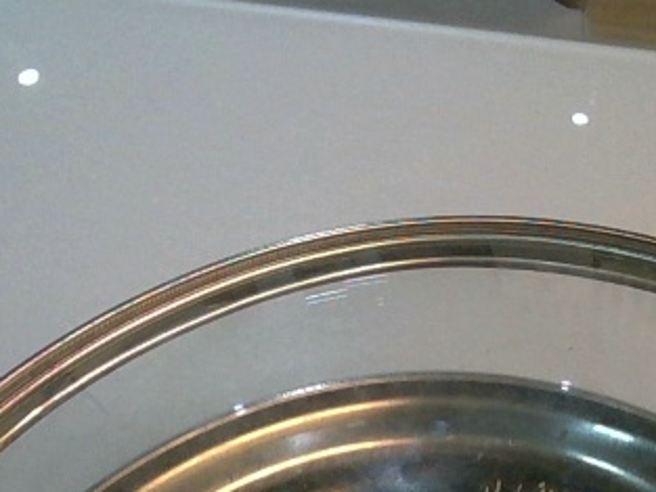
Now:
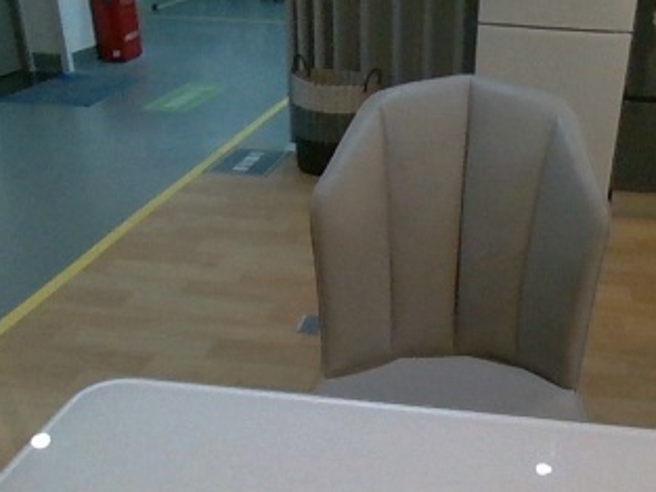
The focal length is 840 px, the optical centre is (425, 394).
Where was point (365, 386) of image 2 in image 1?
[318, 1]
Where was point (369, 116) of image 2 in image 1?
out of view
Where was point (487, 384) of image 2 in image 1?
[471, 0]
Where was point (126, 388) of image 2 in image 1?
out of view
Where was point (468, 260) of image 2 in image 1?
out of view
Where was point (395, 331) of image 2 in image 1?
out of view
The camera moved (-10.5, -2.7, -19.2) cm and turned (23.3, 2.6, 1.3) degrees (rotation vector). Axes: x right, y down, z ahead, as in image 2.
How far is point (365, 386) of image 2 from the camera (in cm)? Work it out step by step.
Match in image 1: (318, 1)
Lens distortion: small
Without the rotation = (318, 1) rotated by (-23.3, -2.6, -1.3) degrees = (286, 369)
Parallax in x = 286 - 365 = -79 px
Pixels from centre = 286 - 425 = -139 px
Depth = (focal length * move right - pixels from centre * move ahead) / parallax = (840 * (-10.5) - (-139) * (-19.2)) / (-79) = (-8820 - 2668.8) / (-79) = -11488.8 / (-79) = 145.4 cm
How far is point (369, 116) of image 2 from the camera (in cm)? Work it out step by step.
Match in image 1: out of view, so can't triangulate
Estimated depth ~ 134.7 cm
